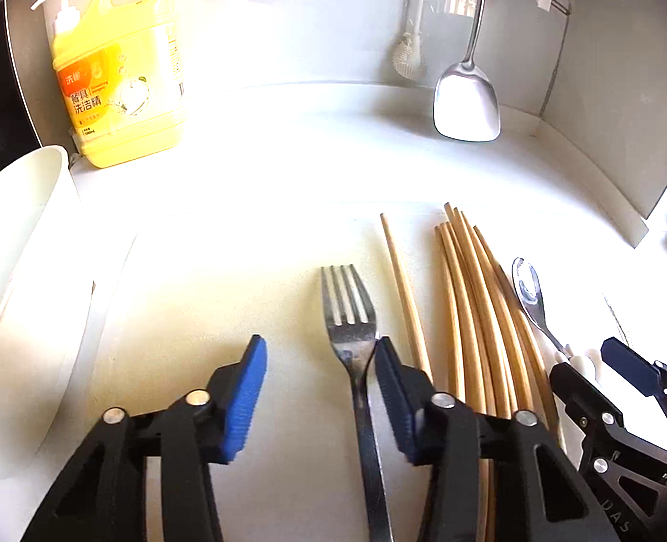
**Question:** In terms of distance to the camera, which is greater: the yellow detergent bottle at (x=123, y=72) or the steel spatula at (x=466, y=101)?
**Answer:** The steel spatula

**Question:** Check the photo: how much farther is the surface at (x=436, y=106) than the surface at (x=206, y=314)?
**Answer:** 137 mm

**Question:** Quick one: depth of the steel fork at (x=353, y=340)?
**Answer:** 122 mm

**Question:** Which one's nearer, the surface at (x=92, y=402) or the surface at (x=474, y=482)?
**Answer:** The surface at (x=474, y=482)

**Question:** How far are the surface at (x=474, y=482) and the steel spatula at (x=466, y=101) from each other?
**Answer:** 343 mm

